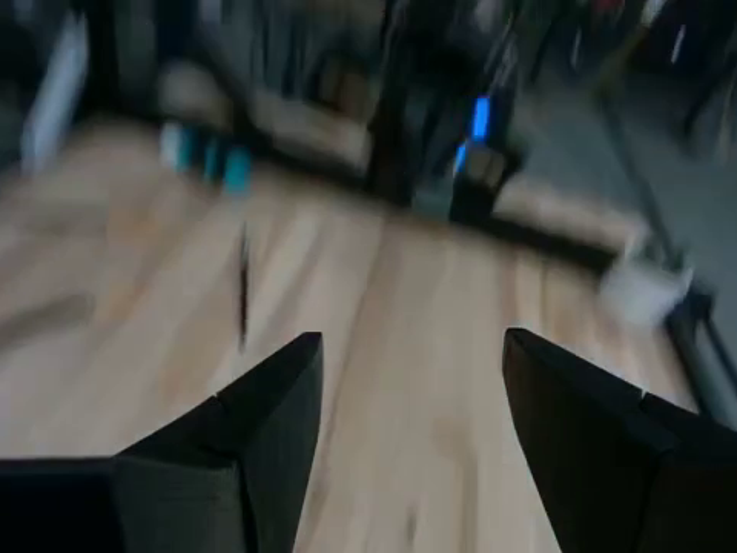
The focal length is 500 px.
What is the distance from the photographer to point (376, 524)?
13.30 inches

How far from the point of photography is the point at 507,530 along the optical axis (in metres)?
0.356

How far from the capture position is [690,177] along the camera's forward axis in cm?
346.7

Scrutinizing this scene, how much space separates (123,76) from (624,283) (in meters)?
0.633

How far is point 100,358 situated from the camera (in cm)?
38.1

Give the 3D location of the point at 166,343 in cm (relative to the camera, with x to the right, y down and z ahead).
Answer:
(-16.3, 5.4, 40.6)

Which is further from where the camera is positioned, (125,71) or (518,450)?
(125,71)

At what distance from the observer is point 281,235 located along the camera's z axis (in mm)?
542

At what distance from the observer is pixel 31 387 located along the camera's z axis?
0.351 meters

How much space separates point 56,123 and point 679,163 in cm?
411.3

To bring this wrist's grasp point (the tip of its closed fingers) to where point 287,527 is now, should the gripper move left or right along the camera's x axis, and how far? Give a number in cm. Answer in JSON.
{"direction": "left", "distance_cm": 2.5}

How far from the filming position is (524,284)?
0.584 meters

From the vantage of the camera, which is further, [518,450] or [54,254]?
[54,254]

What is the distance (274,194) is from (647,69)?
457.3 cm

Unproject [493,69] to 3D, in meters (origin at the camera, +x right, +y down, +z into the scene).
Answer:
(0.097, -0.160, 0.383)

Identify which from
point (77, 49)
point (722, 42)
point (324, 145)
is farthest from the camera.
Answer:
point (722, 42)

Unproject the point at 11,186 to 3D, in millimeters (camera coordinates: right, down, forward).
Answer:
(-353, -89, 496)

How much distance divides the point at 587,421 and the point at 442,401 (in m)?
0.368

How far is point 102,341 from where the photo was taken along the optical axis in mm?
392

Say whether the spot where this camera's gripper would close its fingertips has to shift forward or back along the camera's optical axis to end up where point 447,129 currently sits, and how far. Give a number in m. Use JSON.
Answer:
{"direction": "forward", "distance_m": 0.283}

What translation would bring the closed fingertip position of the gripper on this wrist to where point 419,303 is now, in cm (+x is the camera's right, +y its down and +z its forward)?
(4.1, 0.9, 40.6)

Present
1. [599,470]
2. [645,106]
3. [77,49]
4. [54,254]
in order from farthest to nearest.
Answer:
[645,106]
[77,49]
[54,254]
[599,470]

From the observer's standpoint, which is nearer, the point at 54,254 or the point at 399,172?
the point at 54,254

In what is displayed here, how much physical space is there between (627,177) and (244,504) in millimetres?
3531

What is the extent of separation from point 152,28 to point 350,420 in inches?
20.73

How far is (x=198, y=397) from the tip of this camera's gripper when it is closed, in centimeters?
31.0

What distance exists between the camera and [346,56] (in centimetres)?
37.9
